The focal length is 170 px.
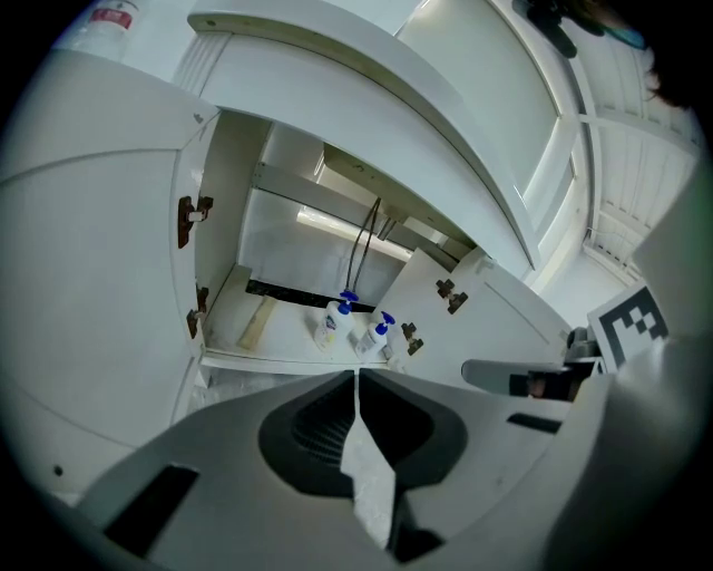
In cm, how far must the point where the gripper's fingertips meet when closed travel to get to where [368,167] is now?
27.1

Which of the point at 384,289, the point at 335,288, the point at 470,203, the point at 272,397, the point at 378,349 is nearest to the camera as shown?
the point at 272,397

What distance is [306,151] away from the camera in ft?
1.499

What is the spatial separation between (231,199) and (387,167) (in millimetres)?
370

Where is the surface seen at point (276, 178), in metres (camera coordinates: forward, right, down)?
(0.474, -0.264, -0.363)

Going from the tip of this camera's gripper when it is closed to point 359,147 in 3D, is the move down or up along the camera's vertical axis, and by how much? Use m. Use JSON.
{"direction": "up", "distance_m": 0.211}

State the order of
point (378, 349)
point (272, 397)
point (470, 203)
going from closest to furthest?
point (272, 397), point (470, 203), point (378, 349)

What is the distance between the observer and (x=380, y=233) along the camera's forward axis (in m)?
0.535

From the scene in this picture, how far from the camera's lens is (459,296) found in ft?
1.275

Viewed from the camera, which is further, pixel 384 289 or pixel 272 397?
pixel 384 289

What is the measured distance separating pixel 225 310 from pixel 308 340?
251mm

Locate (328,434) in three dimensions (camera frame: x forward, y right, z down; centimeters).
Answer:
(7.2, -1.5, 7.8)

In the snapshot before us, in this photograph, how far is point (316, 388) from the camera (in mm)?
80

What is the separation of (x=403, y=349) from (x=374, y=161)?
496 millimetres

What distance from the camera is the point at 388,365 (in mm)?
534

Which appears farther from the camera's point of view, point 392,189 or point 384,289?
point 384,289

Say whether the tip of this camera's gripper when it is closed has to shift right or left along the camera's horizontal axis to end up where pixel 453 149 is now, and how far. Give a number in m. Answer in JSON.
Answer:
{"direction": "right", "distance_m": 0.129}

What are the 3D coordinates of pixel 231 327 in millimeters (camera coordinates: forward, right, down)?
(374, -325, 103)

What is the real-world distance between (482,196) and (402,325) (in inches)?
16.70

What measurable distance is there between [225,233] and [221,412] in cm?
46.6

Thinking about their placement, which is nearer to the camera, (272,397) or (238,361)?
(272,397)

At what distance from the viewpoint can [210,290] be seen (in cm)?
34.5

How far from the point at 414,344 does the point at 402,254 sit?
524 mm

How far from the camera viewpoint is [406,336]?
1.689 feet

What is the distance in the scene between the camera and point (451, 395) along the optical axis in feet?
0.215

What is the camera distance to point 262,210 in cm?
54.6

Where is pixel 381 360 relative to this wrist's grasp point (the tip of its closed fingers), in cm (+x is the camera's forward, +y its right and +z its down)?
(42.8, 7.7, 19.3)
